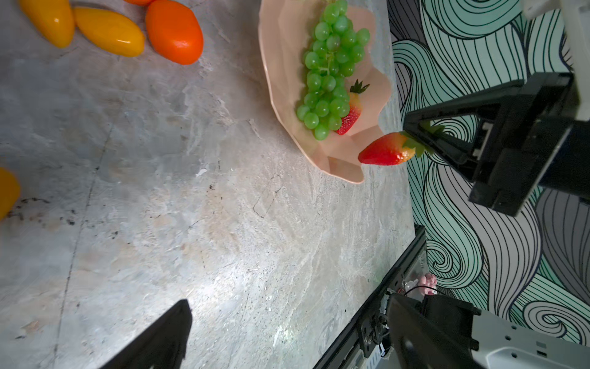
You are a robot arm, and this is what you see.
Q1. In the wrist cam view, is the red strawberry @ (386, 151) up or down from where the gripper points, and by how much? In meters, please. Positive means down.
A1. -0.023

Q2. In the wrist cam view, is the bowl @ (289, 18) up or down from where the gripper points, and by how much? In meters, please. Count down as positive.
A2. -0.147

Q3. What distance along the pointing axis separates the jaws from the bowl @ (289, 18)? In meters, please.
A3. 0.246

Q4. Side offset from my fingertips to the red strawberry @ (386, 151)? In meters, please. Positive means right.
A4. 0.100

Q5. Compute the distance along the gripper's forward axis from the finger tips to the red strawberry @ (386, 151). In meters, please.
A5. 0.147

